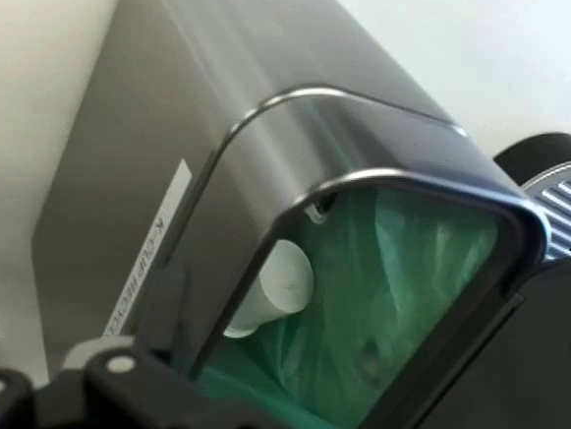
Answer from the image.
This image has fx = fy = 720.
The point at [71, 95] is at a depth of 392 millimeters.
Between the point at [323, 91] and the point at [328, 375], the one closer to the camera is the point at [323, 91].
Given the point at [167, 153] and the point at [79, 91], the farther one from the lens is the point at [79, 91].
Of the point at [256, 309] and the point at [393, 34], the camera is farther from the point at [393, 34].
